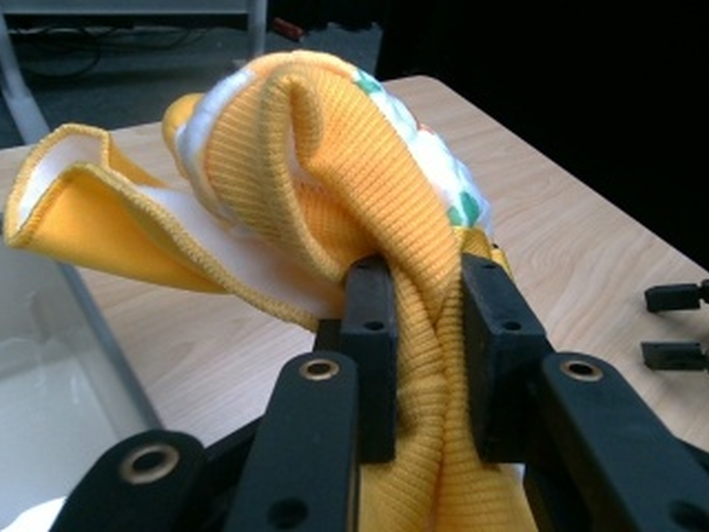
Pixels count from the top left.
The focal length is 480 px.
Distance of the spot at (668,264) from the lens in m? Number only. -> 0.470
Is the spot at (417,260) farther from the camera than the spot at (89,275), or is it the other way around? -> spot at (89,275)
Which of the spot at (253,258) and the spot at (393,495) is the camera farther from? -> spot at (253,258)
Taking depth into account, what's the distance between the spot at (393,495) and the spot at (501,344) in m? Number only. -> 0.031
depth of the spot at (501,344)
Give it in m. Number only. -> 0.071
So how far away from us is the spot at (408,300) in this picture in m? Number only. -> 0.093
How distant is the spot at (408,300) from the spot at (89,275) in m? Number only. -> 0.294
